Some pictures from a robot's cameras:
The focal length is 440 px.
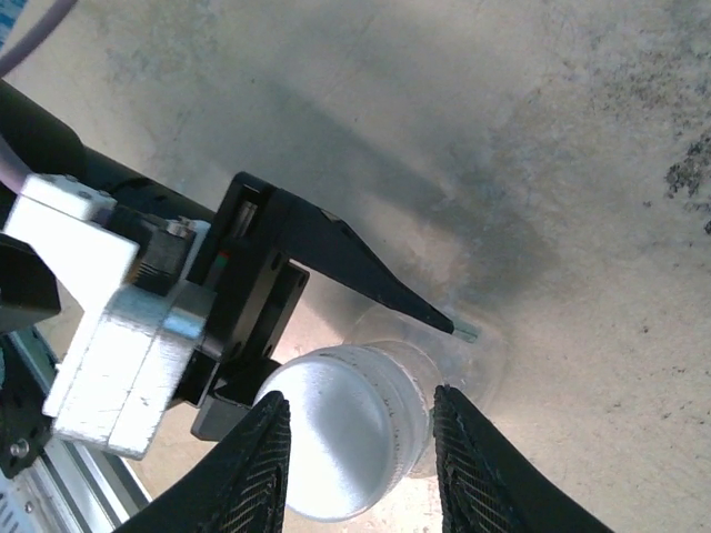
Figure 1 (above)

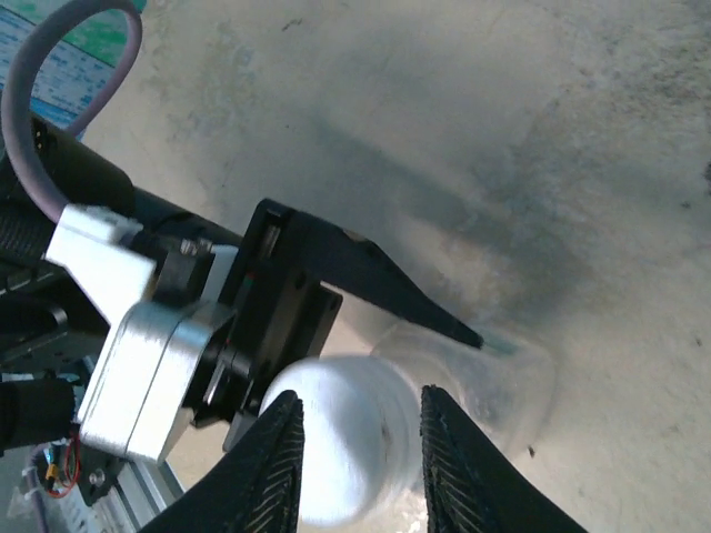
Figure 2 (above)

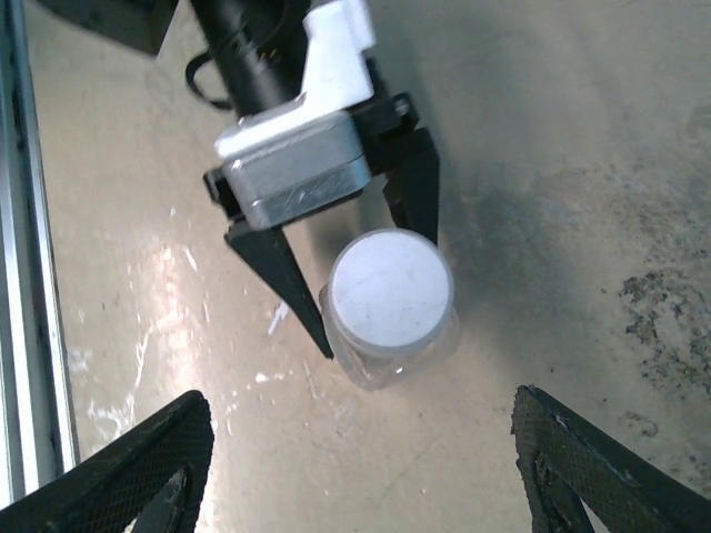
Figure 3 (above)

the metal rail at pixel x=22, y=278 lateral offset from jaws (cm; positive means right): -25
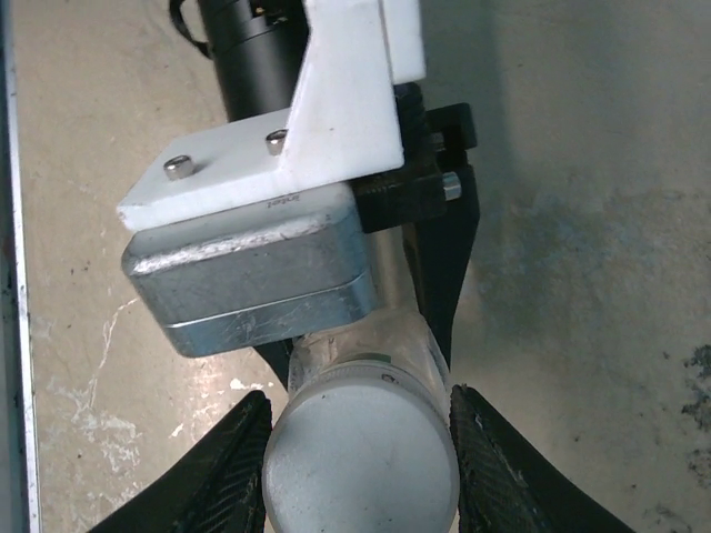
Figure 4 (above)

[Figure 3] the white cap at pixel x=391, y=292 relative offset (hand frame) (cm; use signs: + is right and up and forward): 1, 1, 4
